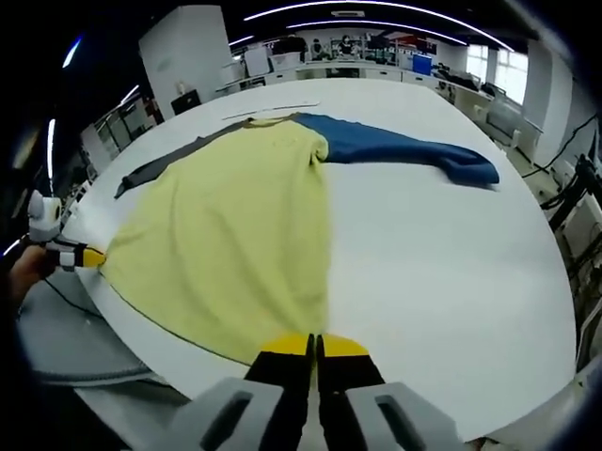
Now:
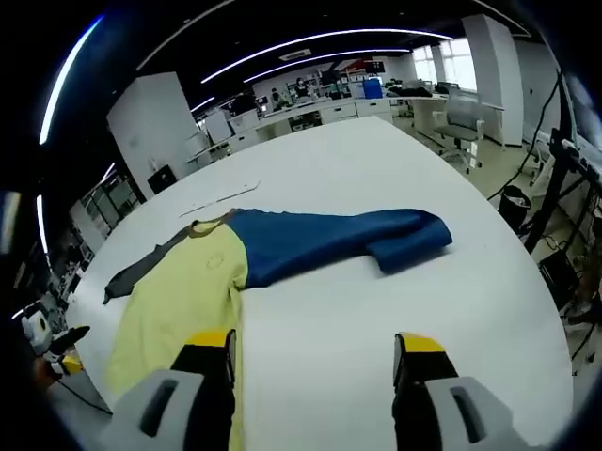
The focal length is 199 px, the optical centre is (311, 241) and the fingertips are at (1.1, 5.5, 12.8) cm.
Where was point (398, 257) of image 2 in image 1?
[463, 172]
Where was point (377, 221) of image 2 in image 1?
[446, 147]
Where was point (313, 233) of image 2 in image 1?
[391, 139]
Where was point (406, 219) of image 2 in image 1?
[467, 155]
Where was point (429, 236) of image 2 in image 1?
[484, 170]
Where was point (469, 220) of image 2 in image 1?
[508, 179]
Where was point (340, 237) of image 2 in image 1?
[417, 145]
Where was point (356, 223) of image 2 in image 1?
[429, 143]
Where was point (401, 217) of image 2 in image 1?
[463, 152]
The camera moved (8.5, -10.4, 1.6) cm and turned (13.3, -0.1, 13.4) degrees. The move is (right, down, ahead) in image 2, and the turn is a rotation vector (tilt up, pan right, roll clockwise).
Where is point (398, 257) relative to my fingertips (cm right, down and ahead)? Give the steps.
Match in image 1: (463, 172)
Lens distortion: too large to triangulate
Depth by eye ≈ 19.5 cm
Right of the camera ≈ 9.1 cm
Down from the camera ≈ 1.6 cm
From the fingertips = (right, down, depth) - fingertips = (9.1, 1.6, 19.5) - (1.1, 5.5, 12.8) = (8.0, -3.9, 6.7) cm
If I closed now, would that point be between the fingertips? no
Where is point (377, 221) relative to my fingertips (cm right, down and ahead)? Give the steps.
Match in image 1: (446, 147)
Lens distortion: too large to triangulate
Depth by eye ≈ 23.5 cm
Right of the camera ≈ 8.1 cm
Down from the camera ≈ -2.5 cm
From the fingertips = (right, down, depth) - fingertips = (8.1, -2.5, 23.5) - (1.1, 5.5, 12.8) = (7.0, -8.0, 10.7) cm
If I closed now, would that point be between the fingertips? no
